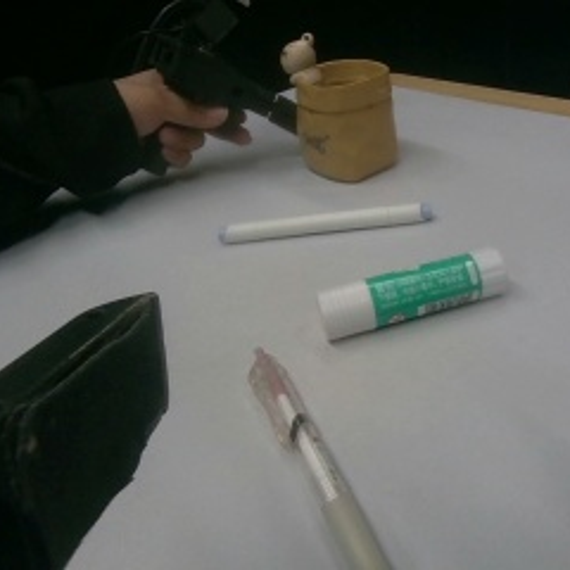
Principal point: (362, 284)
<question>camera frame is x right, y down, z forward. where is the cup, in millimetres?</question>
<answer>[-11, -124, 384]</answer>
